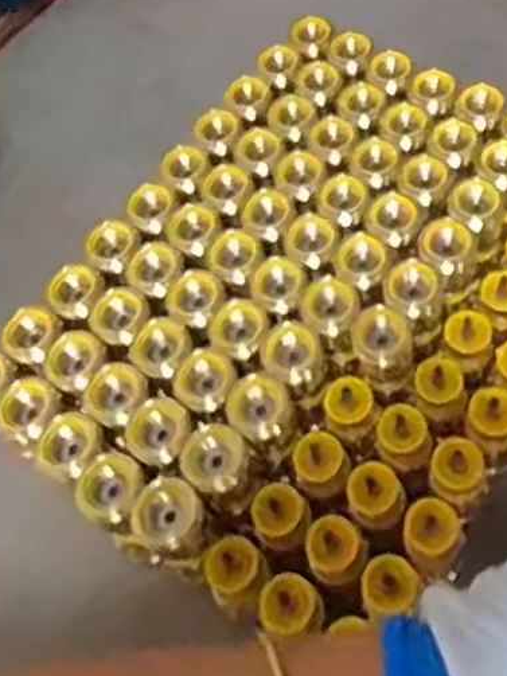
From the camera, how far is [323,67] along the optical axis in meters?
0.526

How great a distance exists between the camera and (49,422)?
46.7 cm

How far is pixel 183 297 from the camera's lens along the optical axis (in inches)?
18.83

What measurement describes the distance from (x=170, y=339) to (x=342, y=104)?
0.179 metres

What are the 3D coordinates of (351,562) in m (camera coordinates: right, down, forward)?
(0.048, 0.102, 0.433)

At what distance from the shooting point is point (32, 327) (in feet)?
1.623

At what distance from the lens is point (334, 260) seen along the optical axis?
475 millimetres

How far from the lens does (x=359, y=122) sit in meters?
0.513

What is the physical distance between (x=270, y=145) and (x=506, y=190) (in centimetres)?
14.3

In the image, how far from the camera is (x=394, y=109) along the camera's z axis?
50.7 cm

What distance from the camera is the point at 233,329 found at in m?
0.468

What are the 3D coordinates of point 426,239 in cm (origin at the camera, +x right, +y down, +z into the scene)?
(9.5, -5.4, 46.5)

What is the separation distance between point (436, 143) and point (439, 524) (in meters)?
0.213

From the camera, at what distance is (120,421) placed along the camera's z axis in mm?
458

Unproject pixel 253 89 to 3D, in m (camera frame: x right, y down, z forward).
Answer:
(-0.001, -0.157, 0.530)

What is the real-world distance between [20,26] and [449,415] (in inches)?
18.75

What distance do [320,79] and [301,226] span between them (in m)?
0.109

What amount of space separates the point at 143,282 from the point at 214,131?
10.8cm
